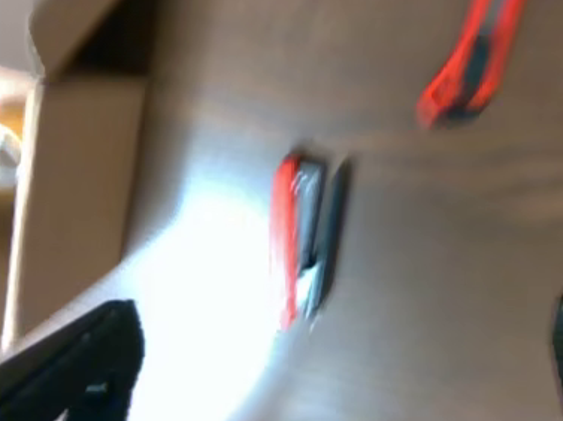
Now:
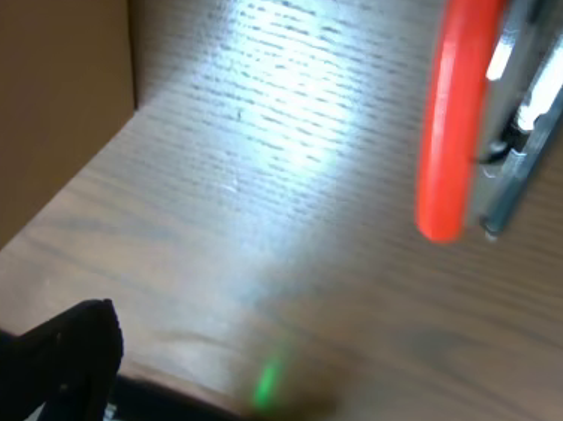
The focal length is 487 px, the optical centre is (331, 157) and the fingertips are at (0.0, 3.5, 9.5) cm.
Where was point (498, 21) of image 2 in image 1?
[292, 209]
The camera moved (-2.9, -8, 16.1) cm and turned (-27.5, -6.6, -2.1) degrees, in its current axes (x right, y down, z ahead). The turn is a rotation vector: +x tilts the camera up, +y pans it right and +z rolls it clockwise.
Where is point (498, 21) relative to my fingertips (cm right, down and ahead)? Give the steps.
Same point in image 1: (292, 209)
Lens distortion: small
With the camera's turn undone = (292, 209) rotated by (27.5, 6.6, 2.1) degrees = (351, -34)
Disparity in x = 351 - 498 = -147 px
Pixels from centre = 351 - 331 = 20 px
Depth = (focal length * move right - pixels from centre * move ahead) / disparity = (487 * (-2.9) - 20 * 16.1) / (-147) = (-1412.3 - 322) / (-147) = -1734.3 / (-147) = 11.8 cm
Right of the camera = (x - centre x) * depth / focal length = (498 - 331) * 11.8 / 487 = 4.0 cm
Down from the camera = (y - centre y) * depth / focal length = (21 - 157) * 11.8 / 487 = -3.3 cm
From the fingertips = (right, down, depth) - fingertips = (4.0, -3.3, 11.8) - (0.0, 3.5, 9.5) = (4.0, -6.8, 2.3) cm
Would closing now pinch that exact spot? no
